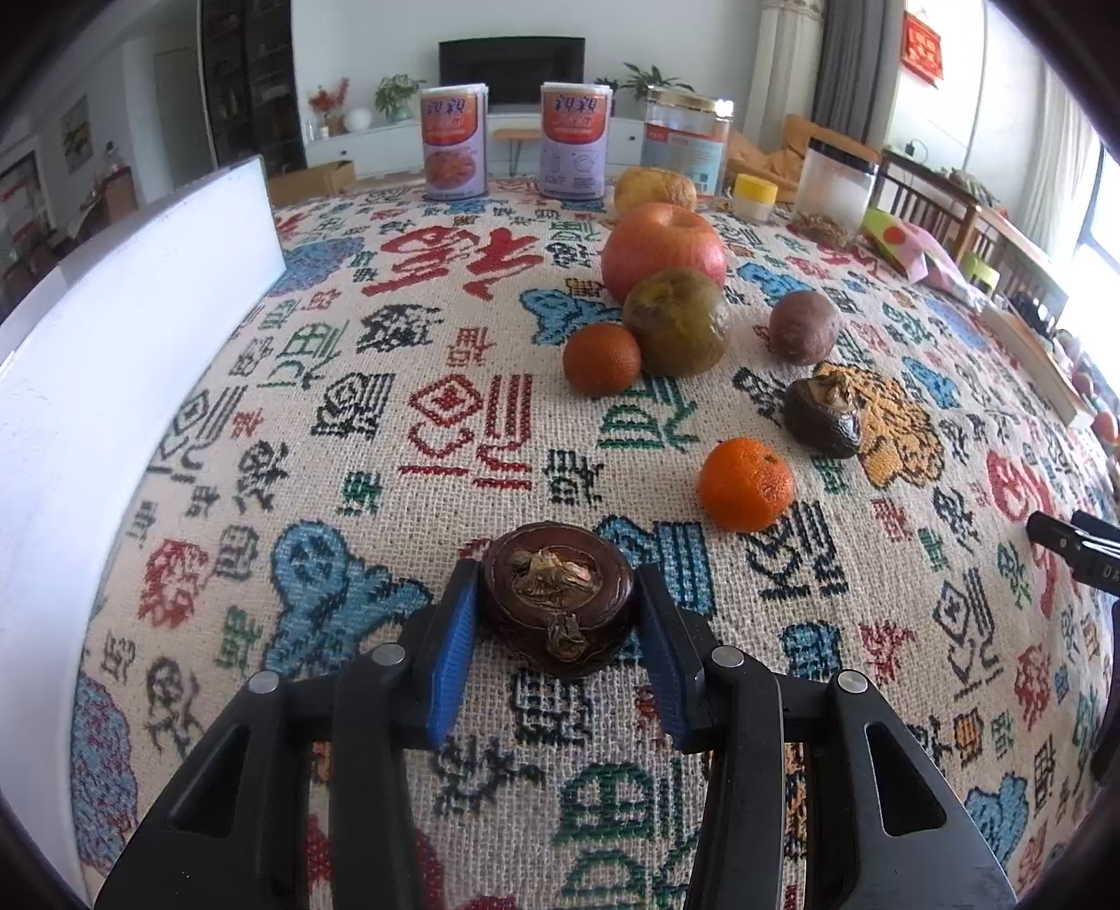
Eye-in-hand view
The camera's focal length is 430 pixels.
Which has the larger distance to the camera, the red apple at pixel 662,249 or the dull green-brown round fruit at pixel 677,323? Tell me briefly.
The farther one is the red apple.
Estimate the camera's range to the small bright orange mandarin at pixel 745,484. Give it in cm. Tell me briefly.
It's roughly 12.7 centimetres from the lens.
The worktop at pixel 419,435 — depth? Give it in cm. Tell me briefly.
Roughly 16.5 centimetres.
Which object has the greater depth, the dried stem cap at pixel 558,598 or the darker orange mandarin at pixel 601,359? Tell me briefly.
Probably the darker orange mandarin.
